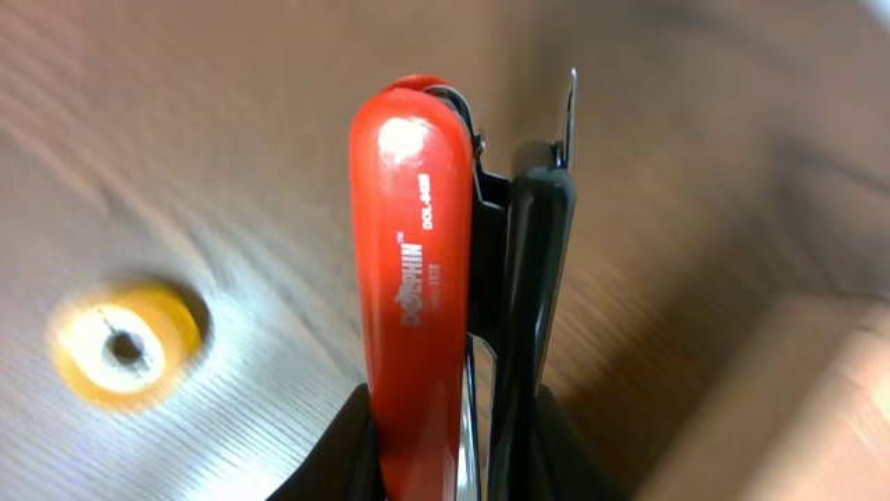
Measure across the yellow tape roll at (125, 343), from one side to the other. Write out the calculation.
Actual span: about 5.6 cm
Opposite edges: (113, 292), (141, 407)
Apparent span = sqrt((141 - 113)^2 + (407 - 292)^2) = 118 px
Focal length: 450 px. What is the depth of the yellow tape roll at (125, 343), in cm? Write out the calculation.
Depth = focal length * actual span / apparent span = 450 * 5.6 / 118 = 21.4 cm
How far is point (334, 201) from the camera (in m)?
0.228
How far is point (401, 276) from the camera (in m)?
0.063
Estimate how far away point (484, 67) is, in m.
0.229
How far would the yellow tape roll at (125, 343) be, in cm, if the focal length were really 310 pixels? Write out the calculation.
Depth = focal length * actual span / apparent span = 310 * 5.6 / 118 = 14.7 cm
